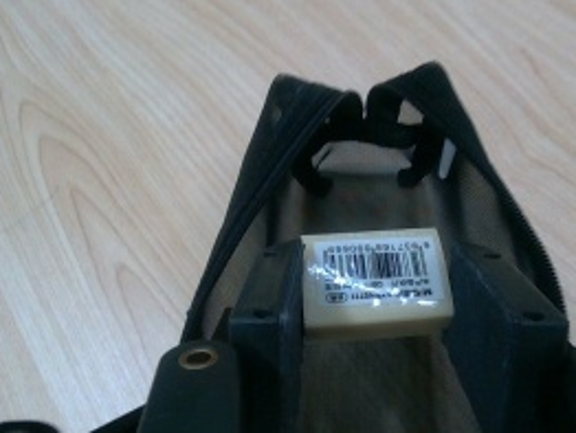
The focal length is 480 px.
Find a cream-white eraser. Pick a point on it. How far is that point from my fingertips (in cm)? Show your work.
Where the fingertips would meet: at (366, 288), depth ≈ 11.2 cm
Cream-white eraser: at (377, 278), depth ≈ 8.9 cm
Forward = object depth − fingertip depth = 8.9 − 11.2 = -2.3 cm
Right of the fingertips ≈ 0.0 cm
Down from the fingertips ≈ -0.3 cm
Total distance = √(forward² + right² + down²) = √((-2.3)² + 0.0² + (-0.3)²) = 2.3 cm
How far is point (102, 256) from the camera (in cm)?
20.8
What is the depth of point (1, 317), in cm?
19.8
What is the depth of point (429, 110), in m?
0.15
